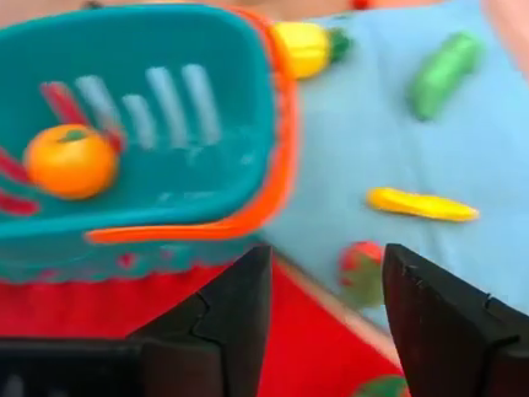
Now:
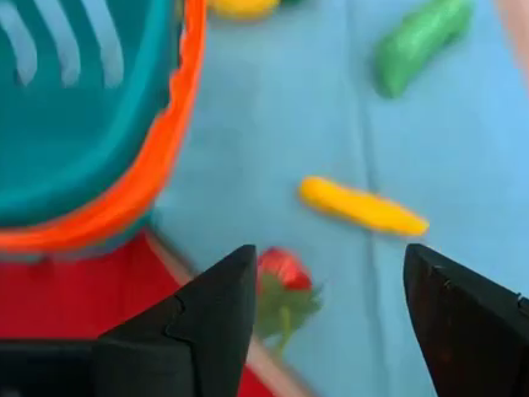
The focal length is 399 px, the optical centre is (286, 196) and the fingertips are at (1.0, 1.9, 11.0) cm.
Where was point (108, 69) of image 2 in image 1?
[211, 131]
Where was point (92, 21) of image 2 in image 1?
[197, 99]
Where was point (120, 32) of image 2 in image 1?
[218, 104]
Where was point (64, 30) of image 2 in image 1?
[176, 109]
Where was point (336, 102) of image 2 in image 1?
[385, 131]
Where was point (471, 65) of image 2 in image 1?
[488, 88]
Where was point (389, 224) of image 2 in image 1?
[445, 214]
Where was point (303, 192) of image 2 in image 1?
[371, 199]
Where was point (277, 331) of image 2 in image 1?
[370, 301]
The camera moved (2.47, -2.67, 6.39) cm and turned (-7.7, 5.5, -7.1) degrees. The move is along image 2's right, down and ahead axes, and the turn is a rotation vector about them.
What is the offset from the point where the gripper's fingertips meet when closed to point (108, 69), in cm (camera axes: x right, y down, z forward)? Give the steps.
Match in image 1: (211, 131)
Lens distortion: small
With the camera's turn undone = (211, 131) rotated by (7.7, -5.5, 7.1) degrees = (180, 60)
Disparity in x = 180 - 108 = 72 px
Pixels from centre = 180 - 286 = -106 px
Depth = (focal length × move right - pixels from centre × move ahead) / disparity = (399 × 2.47 - (-106) × 6.39) / 72 = (985.53 - (-677.34)) / 72 = 1662.87 / 72 = 23.1 cm
Right of the camera = (x - centre x) × depth / focal length = (108 - 286) × 23.1 / 399 = -10.3 cm
Down from the camera = (y - centre y) × depth / focal length = (69 - 196) × 23.1 / 399 = -7.4 cm
Offset = (right, down, depth) - fingertips = (-10.3, -7.4, 23.1) - (1.0, 1.9, 11.0) = (-11.3, -9.3, 12.1) cm
Would the fingertips close on that exact spot? no
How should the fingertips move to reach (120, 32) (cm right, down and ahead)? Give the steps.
Match in image 1: (218, 104)
Lens distortion: small
With the camera's turn undone = (218, 104) rotated by (7.7, -5.5, 7.1) degrees = (190, 32)
Disparity in x = 190 - 120 = 70 px
Pixels from centre = 190 - 286 = -96 px
Depth = (focal length × move right - pixels from centre × move ahead) / disparity = (399 × 2.47 - (-96) × 6.39) / 70 = (985.53 - (-613.44)) / 70 = 1598.97 / 70 = 22.8 cm
Right of the camera = (x - centre x) × depth / focal length = (120 - 286) × 22.8 / 399 = -9.5 cm
Down from the camera = (y - centre y) × depth / focal length = (32 - 196) × 22.8 / 399 = -9.4 cm
Offset = (right, down, depth) - fingertips = (-9.5, -9.4, 22.8) - (1.0, 1.9, 11.0) = (-10.5, -11.3, 11.8) cm
Would the fingertips close on that exact spot? no
